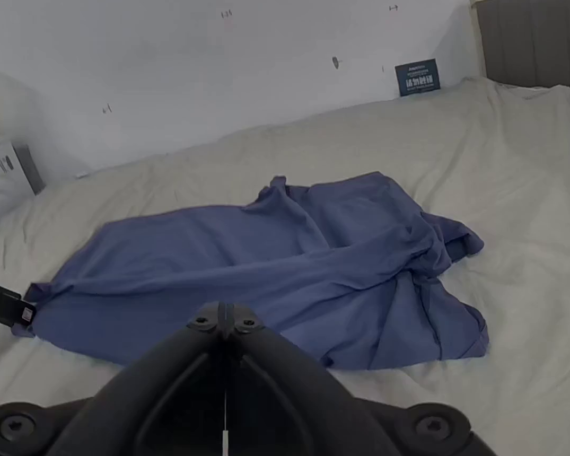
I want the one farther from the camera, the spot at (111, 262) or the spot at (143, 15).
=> the spot at (143, 15)
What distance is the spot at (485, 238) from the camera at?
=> around 13.0 inches
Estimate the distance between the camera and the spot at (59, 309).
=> around 14.5 inches
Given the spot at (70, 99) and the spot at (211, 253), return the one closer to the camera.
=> the spot at (211, 253)
